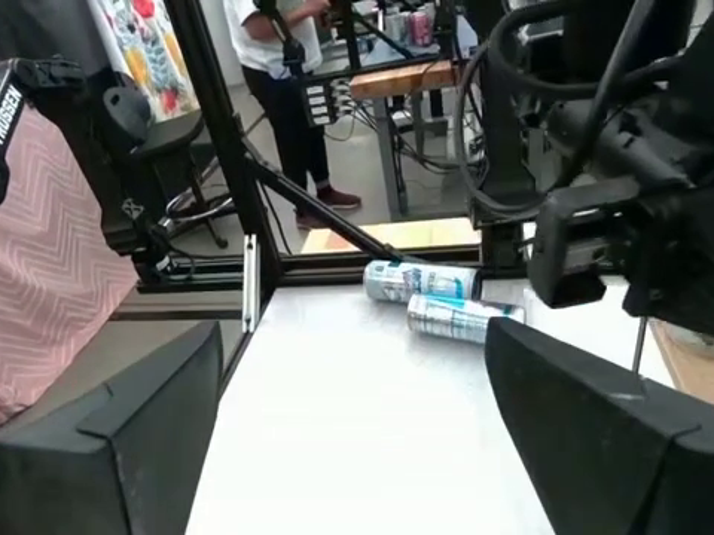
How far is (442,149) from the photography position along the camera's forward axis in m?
2.956

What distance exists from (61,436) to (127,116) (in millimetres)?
2825

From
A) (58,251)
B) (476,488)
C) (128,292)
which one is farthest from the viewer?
(128,292)

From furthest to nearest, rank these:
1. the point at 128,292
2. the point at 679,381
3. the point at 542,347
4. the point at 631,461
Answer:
the point at 128,292
the point at 679,381
the point at 542,347
the point at 631,461

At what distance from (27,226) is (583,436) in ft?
7.972

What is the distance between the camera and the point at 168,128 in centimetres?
271.2

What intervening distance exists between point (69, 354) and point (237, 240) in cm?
100.6

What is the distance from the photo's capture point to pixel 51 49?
2.136 meters

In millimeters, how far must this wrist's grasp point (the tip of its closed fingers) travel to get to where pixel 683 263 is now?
165

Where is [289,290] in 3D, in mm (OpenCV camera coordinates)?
(-115, 38, 798)

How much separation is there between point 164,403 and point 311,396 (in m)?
0.549

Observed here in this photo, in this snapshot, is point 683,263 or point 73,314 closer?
point 683,263

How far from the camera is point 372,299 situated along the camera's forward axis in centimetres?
73.6

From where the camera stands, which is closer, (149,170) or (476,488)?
(476,488)

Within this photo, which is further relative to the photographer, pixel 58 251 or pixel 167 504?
pixel 58 251

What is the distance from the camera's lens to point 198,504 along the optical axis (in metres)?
0.496

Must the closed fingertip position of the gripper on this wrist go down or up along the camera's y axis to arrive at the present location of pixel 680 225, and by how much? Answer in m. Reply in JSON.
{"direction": "up", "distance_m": 0.035}

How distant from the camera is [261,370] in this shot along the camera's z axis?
65.0cm

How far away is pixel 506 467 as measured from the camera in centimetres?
48.1

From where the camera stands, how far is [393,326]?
0.677 metres

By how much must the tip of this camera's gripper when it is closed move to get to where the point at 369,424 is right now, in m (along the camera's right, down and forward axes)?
(0.015, 0.159, 0.439)

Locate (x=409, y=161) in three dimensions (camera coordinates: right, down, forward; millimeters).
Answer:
(300, -626, 2884)

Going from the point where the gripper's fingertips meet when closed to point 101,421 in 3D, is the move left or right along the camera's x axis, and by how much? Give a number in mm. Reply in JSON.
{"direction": "left", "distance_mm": 31}

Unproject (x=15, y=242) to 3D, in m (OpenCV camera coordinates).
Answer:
(-1.477, -0.107, 1.922)

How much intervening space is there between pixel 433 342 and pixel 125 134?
2.362m

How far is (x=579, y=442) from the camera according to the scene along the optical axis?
8.0 centimetres

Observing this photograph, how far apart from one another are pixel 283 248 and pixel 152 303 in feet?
5.910
